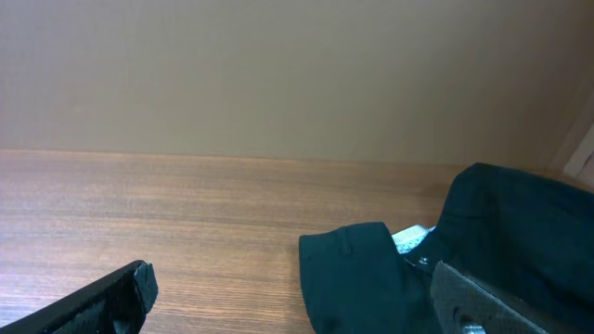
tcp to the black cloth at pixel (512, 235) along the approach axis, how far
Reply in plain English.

Still 19.9 centimetres.

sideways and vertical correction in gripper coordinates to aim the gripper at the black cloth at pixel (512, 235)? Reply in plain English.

It's 24.1 centimetres right and 13.6 centimetres down.

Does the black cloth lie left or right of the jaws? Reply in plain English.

Right, that's it.

